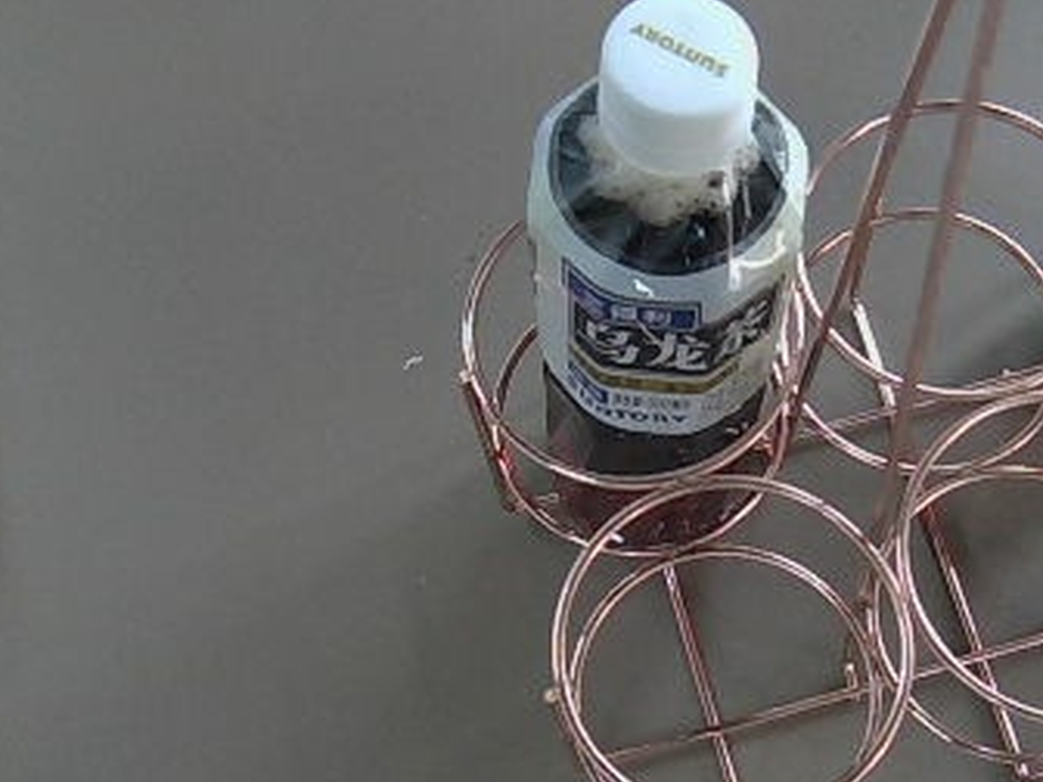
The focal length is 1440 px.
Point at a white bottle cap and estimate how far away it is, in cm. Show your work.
Position in the image: (678, 63)
Edges: (600, 83), (755, 83)
Apparent size = 755 - 600 = 155 px
Real size: about 2.9 cm
Depth = focal length * real size / apparent size = 1440 * 2.9 / 155 = 26.9 cm
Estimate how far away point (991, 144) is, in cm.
51.4
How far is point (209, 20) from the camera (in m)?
0.526
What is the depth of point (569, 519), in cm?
45.9
